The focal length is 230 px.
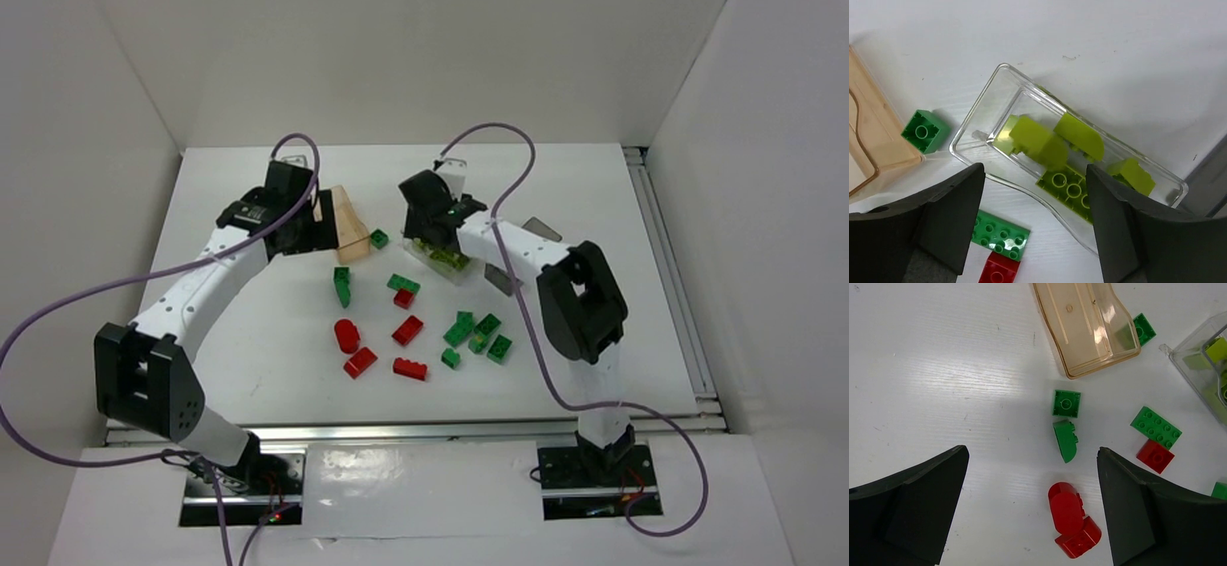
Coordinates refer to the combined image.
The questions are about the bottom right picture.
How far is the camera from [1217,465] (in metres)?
0.329

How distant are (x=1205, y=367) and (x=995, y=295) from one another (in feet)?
0.856

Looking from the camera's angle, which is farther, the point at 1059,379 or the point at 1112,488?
the point at 1059,379

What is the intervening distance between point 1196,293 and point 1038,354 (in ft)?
0.687

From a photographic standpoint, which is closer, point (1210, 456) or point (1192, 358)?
point (1192, 358)

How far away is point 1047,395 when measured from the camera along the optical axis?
30.1 centimetres

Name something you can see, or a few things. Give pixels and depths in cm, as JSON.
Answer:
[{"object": "rounded red lego", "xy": [1065, 509], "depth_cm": 29.6}, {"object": "empty peach container", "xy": [1085, 336], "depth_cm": 28.8}]

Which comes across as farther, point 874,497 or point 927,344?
point 927,344

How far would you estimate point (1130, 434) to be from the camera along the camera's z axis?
31.5cm

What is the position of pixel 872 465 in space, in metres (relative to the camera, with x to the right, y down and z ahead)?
(-0.222, 0.053, 0.308)

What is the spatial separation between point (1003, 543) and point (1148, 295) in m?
0.386

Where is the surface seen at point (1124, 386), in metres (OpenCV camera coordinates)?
(0.112, -0.053, 0.302)

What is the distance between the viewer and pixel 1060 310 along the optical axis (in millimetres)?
282

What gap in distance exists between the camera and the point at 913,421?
29.9 centimetres

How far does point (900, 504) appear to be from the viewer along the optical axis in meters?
0.082

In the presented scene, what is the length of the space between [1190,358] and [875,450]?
0.423 meters

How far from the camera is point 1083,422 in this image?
0.309 meters

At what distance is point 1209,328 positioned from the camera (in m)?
0.293
